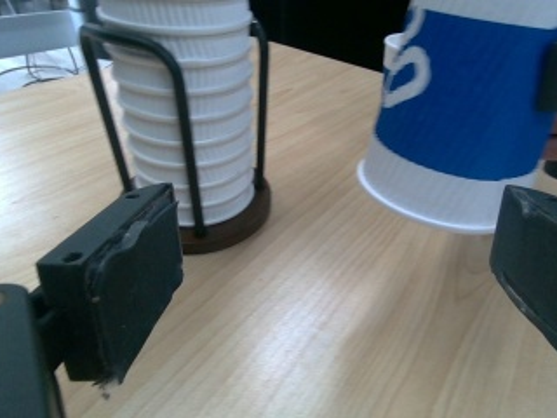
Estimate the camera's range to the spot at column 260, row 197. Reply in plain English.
In camera coordinates, the spot at column 260, row 197 has a depth of 27.5 centimetres.
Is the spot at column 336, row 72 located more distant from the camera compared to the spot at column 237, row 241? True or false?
true
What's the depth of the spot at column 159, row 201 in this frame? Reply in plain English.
As far as I can tell, the spot at column 159, row 201 is 9.3 centimetres from the camera.
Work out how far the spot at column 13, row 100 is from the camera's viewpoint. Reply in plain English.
The estimated depth of the spot at column 13, row 100 from the camera is 41.7 centimetres.
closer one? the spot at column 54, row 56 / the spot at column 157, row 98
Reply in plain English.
Of the spot at column 54, row 56 and the spot at column 157, row 98, the one in front from the camera's view is the spot at column 157, row 98.
